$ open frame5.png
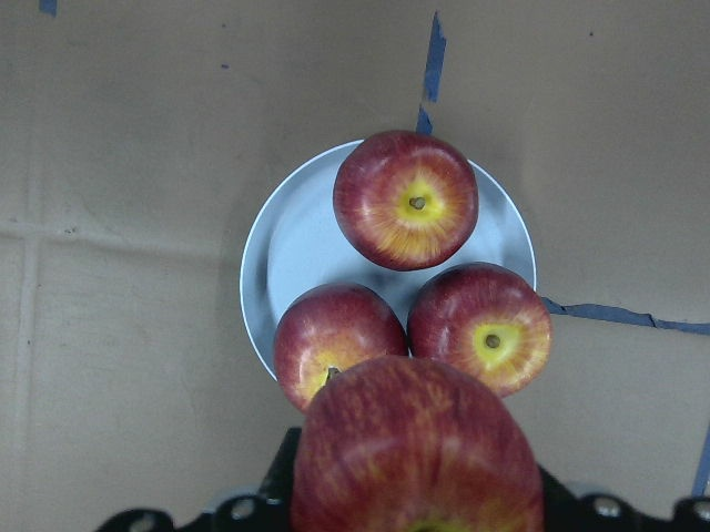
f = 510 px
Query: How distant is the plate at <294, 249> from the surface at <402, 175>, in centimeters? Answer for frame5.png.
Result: 10.2
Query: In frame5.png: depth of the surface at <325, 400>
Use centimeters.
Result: 12.8
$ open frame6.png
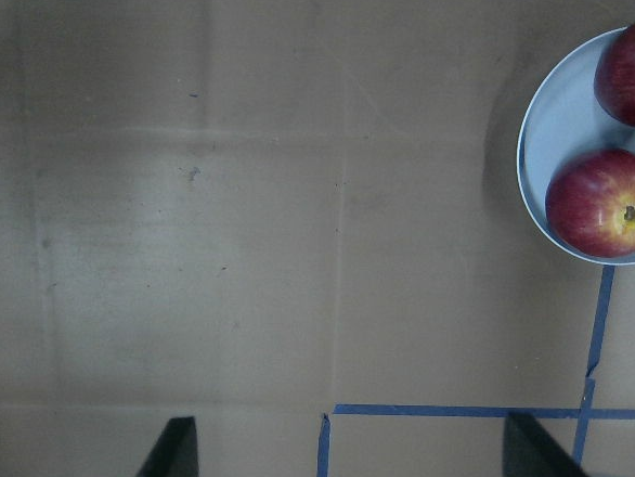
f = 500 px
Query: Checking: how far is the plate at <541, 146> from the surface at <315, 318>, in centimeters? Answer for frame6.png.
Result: 23.2
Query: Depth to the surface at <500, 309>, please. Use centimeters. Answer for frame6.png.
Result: 43.6
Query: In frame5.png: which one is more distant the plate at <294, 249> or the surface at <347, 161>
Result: plate at <294, 249>
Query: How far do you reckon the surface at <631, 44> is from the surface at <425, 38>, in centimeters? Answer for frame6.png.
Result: 14.0
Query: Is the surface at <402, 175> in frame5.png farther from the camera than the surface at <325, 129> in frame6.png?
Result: No
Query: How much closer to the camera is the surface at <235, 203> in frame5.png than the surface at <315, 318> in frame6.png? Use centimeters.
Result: 10.8
